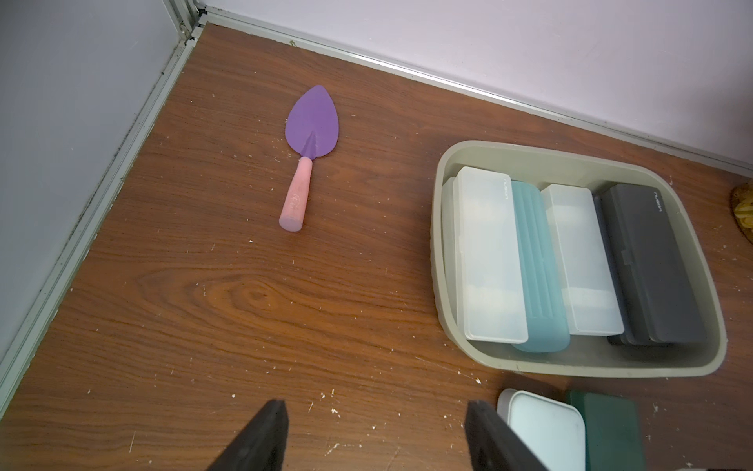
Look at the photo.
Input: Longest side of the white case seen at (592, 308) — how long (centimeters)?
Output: 19.6 cm
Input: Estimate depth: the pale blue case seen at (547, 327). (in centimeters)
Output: 32.2 cm
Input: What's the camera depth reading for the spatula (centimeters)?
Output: 38.4 cm
